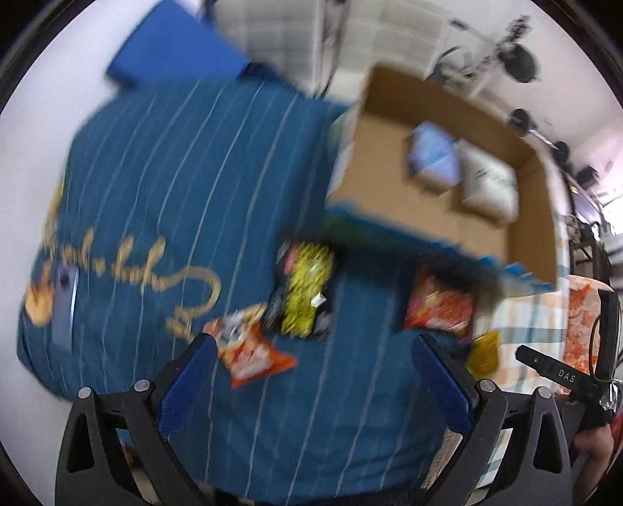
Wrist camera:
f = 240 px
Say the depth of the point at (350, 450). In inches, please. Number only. 11
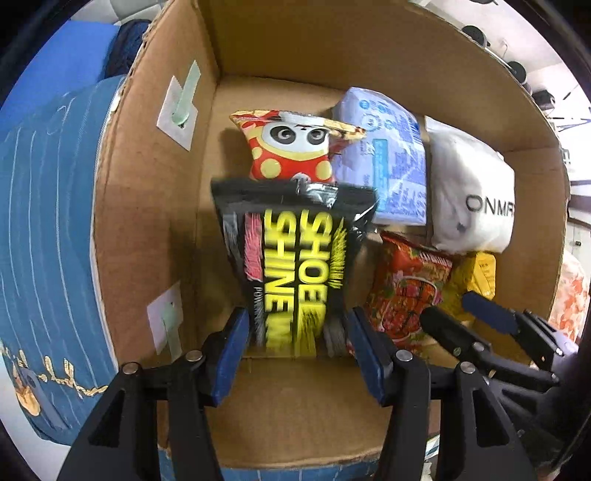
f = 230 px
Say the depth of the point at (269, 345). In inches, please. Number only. 5
